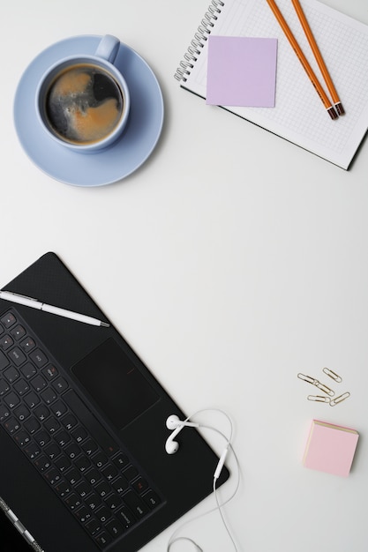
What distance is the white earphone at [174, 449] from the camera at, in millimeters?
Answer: 878 millimeters
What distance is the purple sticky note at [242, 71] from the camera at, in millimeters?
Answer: 888 millimeters
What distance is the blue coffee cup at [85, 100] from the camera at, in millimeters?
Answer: 856 millimeters
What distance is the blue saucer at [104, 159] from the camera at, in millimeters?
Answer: 882 millimeters
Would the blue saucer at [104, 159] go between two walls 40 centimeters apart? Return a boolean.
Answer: true
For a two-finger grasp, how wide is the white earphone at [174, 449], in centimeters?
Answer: 7.2 centimeters
